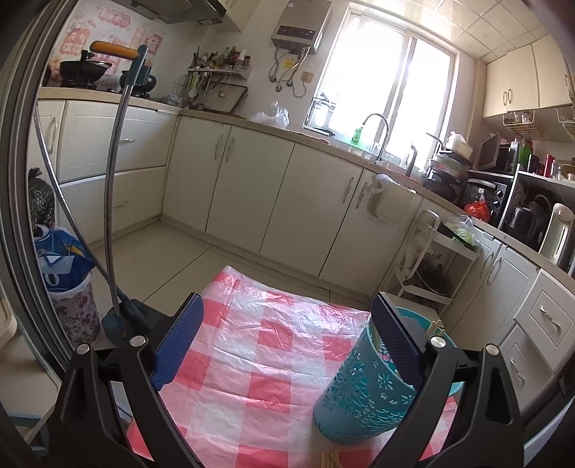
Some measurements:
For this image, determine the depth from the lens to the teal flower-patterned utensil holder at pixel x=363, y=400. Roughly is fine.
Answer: 16 cm
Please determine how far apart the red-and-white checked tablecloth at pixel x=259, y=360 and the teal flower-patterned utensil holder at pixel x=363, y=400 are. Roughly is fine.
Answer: 17 cm
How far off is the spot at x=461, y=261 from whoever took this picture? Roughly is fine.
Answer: 95 cm
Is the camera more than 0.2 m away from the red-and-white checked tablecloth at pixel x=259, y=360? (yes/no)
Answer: yes
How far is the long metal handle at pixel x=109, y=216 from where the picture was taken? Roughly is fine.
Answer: 35 cm
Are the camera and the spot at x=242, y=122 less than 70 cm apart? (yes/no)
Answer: no
